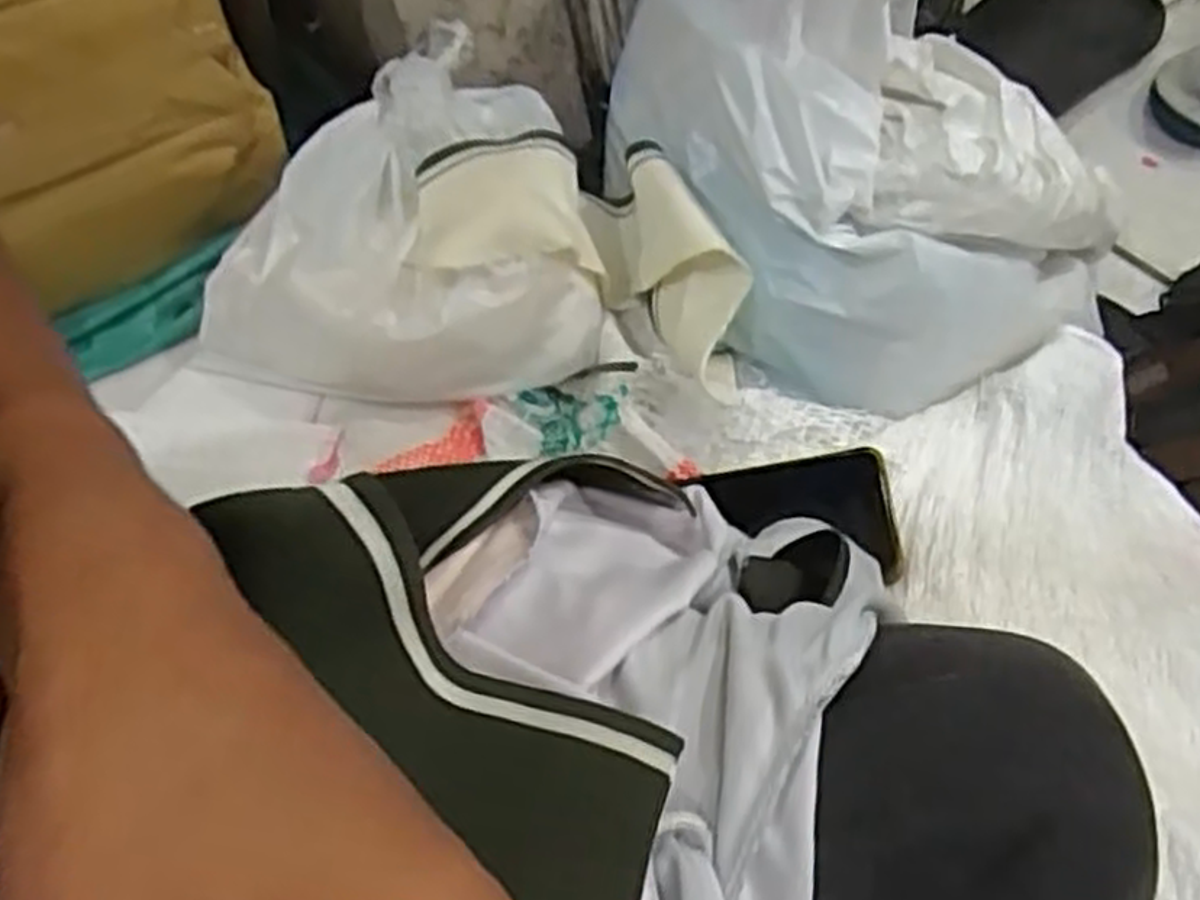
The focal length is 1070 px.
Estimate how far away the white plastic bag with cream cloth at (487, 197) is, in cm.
60.0
